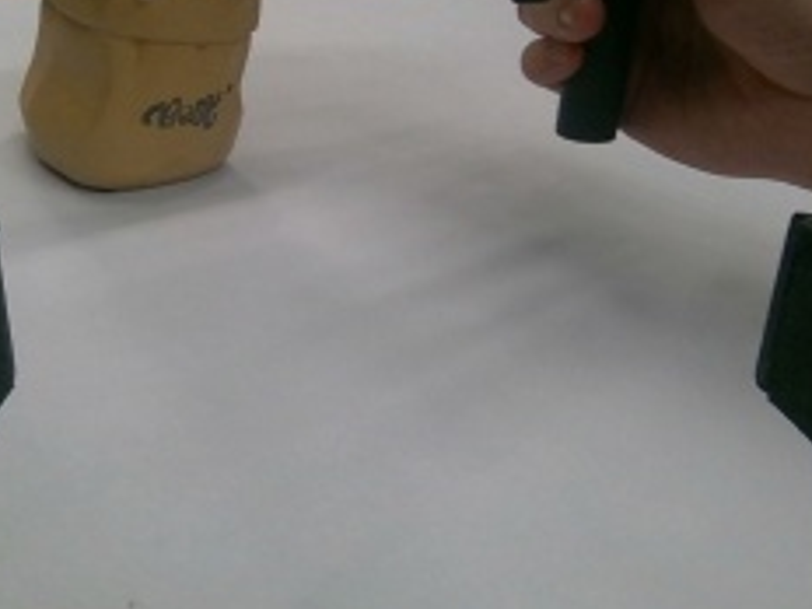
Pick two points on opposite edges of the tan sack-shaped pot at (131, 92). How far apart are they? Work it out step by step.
Actual size ≈ 7.4 cm
Edge pixels: (36, 47), (239, 82)
Size in pixels = sqrt((239 - 36)^2 + (82 - 47)^2) = 206 px
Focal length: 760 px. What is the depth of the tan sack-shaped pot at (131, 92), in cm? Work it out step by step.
Distance from the camera = focal length * actual size / size in pixels = 760 * 7.4 / 206 = 27.3 cm
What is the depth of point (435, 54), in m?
0.513
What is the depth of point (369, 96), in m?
0.422
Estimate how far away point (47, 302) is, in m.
0.223
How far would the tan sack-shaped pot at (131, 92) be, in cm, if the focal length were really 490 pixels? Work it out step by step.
Distance from the camera = focal length * actual size / size in pixels = 490 * 7.4 / 206 = 17.6 cm
